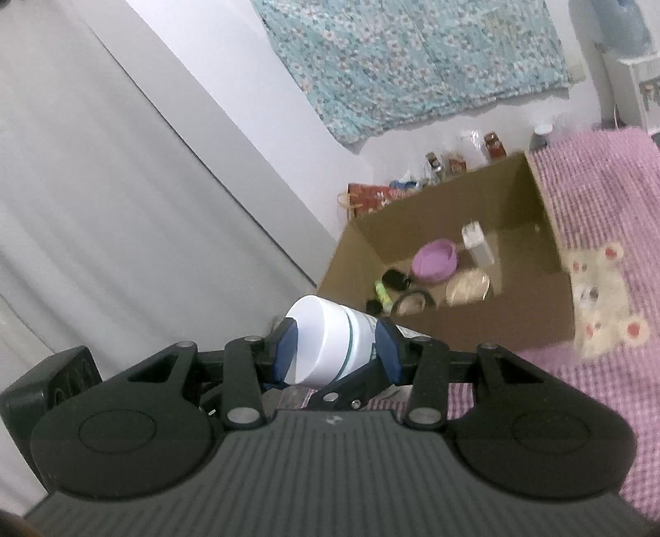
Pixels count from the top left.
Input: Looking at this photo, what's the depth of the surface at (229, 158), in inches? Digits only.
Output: 49.0
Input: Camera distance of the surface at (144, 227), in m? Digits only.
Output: 1.063
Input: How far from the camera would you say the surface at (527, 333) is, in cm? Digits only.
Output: 26.1
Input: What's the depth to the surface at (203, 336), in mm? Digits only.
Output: 1178
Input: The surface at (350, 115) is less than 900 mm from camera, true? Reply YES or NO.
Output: NO
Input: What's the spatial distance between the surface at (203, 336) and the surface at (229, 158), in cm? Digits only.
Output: 76.7
